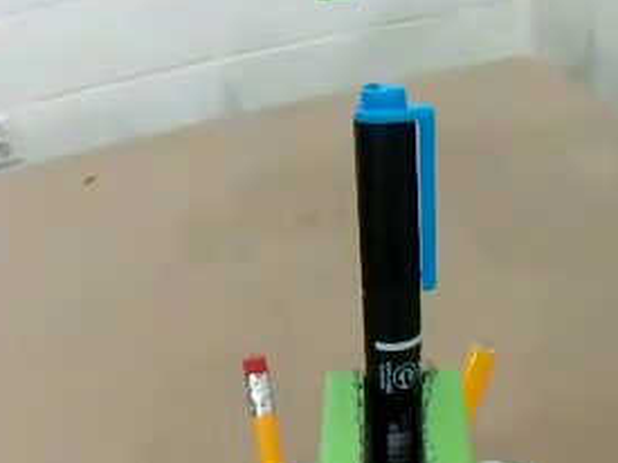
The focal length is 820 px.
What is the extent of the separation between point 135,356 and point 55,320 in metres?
0.08

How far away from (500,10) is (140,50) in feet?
2.63

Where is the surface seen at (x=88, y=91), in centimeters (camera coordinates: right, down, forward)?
(-48.0, -30.0, 170.7)

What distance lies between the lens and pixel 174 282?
0.54m

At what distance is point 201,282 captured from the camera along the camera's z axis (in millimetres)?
538

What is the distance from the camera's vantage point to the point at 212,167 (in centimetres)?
68.1

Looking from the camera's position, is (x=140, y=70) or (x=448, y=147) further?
(x=140, y=70)

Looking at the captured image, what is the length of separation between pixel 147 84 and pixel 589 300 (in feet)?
4.62

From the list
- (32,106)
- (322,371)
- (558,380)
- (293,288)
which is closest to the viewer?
(558,380)

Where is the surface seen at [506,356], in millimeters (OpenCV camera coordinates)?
(107, 68, 430)

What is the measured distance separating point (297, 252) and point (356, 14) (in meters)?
1.26

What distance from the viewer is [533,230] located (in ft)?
1.73

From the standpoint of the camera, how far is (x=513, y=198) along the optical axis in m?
0.57

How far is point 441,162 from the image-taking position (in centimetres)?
62.7

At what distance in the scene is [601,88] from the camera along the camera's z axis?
6.151 ft

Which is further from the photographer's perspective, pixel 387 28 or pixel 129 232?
pixel 387 28

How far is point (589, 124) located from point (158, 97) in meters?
1.25

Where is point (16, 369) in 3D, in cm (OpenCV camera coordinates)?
(-18.4, 8.7, 48.6)

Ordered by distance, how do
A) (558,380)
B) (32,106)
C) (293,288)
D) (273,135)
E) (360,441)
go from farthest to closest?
1. (32,106)
2. (273,135)
3. (293,288)
4. (558,380)
5. (360,441)

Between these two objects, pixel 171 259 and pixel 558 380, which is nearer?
pixel 558 380

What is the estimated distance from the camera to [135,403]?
44.7 centimetres

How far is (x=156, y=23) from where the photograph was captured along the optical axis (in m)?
1.66

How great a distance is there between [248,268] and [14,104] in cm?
133.2
